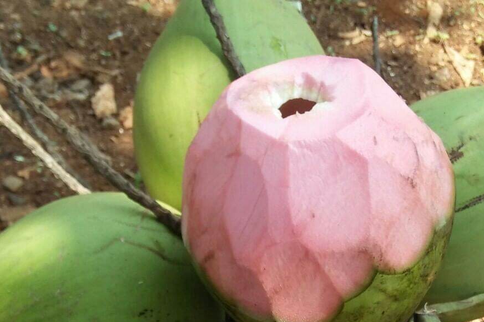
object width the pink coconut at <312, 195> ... 0.14 meters
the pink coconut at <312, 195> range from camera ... 0.59 meters
